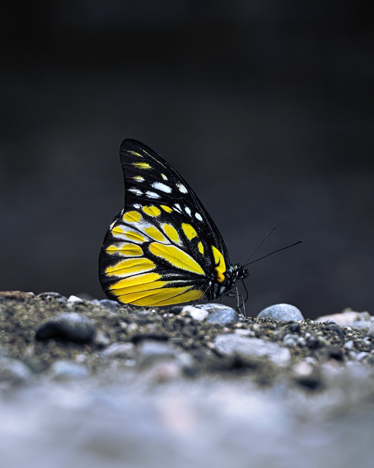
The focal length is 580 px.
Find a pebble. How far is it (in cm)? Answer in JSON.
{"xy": [251, 348], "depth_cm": 11.5}
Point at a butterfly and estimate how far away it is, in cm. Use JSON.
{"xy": [162, 238], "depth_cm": 16.8}
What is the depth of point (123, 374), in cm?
10.3
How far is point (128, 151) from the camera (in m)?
0.166
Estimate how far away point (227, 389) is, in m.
0.101
